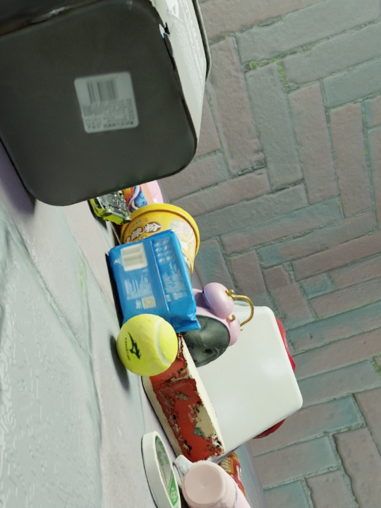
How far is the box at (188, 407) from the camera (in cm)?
83.9
